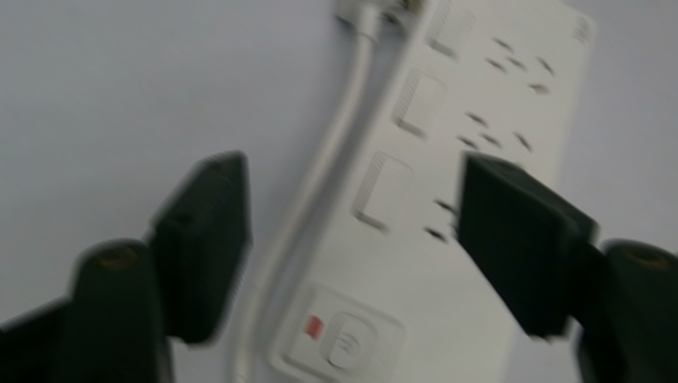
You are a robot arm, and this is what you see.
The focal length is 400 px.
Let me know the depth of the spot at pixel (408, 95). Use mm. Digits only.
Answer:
172
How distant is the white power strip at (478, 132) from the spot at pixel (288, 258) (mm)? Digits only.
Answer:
99
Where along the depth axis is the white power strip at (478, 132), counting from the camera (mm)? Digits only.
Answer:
176
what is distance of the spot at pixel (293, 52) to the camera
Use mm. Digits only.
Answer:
196
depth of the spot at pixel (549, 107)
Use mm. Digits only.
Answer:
186
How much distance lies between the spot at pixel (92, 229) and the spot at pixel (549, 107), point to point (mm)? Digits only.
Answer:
206
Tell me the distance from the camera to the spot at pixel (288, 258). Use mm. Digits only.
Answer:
172
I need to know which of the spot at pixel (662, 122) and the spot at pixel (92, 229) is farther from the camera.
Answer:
spot at pixel (662, 122)
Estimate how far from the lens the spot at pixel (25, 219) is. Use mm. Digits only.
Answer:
156
